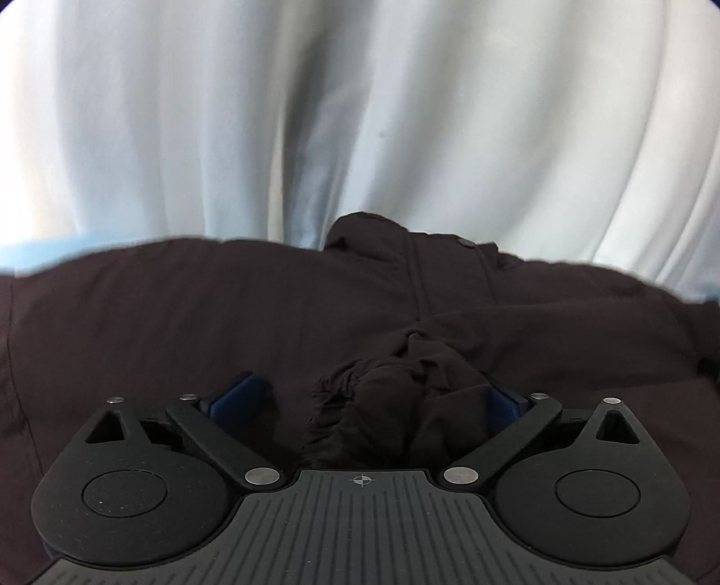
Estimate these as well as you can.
Which of pixel (300, 220) and pixel (299, 109) is at the greater distance from the camera?
pixel (300, 220)
Can you tell if pixel (519, 164) is more than 18 cm away from the camera?
Yes
From this vantage point, how far off is pixel (530, 443) (cm)? Number only.
7.0
For this image, is pixel (303, 210) less than 10 cm away from the camera?
No
I'd like to know the distance between pixel (530, 443) and pixel (519, 164). [cm] Number only.
29.8
